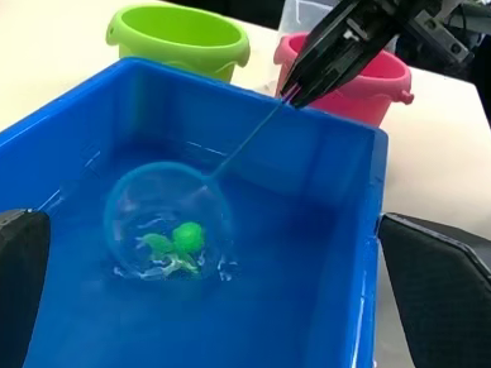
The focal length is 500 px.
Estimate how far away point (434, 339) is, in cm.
7.9
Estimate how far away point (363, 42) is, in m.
0.299
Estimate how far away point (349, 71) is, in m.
0.309
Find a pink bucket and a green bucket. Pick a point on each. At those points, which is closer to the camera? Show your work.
Pink bucket: at (366, 99), depth ≈ 38.5 cm
Green bucket: at (189, 29), depth ≈ 48.1 cm
Compare the depths: 38.5 < 48.1
Closer: pink bucket
